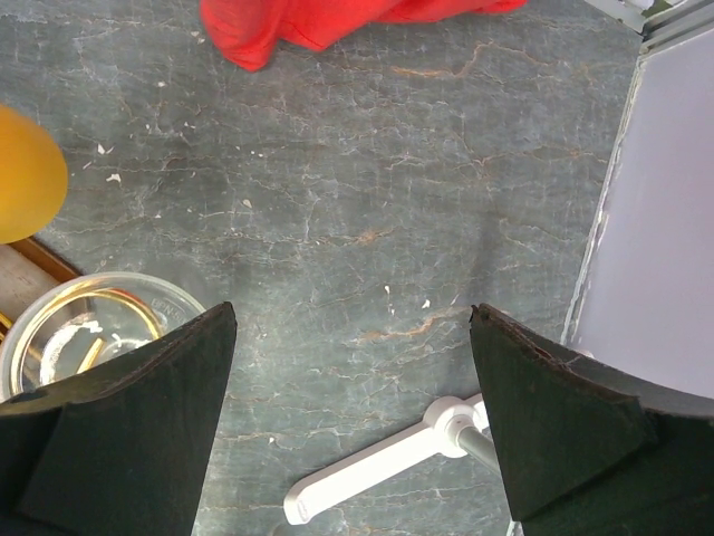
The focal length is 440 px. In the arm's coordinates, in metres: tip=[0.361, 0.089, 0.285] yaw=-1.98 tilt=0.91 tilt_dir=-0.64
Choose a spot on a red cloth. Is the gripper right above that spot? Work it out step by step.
Red cloth: at (243, 28)
Spot straight below the gripper: (268, 282)
Offset right in the picture: about -0.027 m
Offset up in the picture: about 0.191 m
Picture right, in the arm's axes = (cos(yaw), sin(yaw)) = (cos(-1.98), sin(-1.98)) = (-0.398, -0.917)
Picture up, in the arm's axes = (-sin(yaw), cos(yaw)) = (0.917, -0.398)
Move = offset right * picture right + offset up * picture up = -0.027 * (-0.398, -0.917) + 0.191 * (0.917, -0.398) = (0.186, -0.051) m
New position = tip + move = (0.361, 0.089) + (0.186, -0.051) = (0.547, 0.038) m
Length of the move = sqrt(0.186^2 + (-0.051)^2) = 0.193 m
Lined up (within 0.02 m)? 0.193 >= 0.02, so no
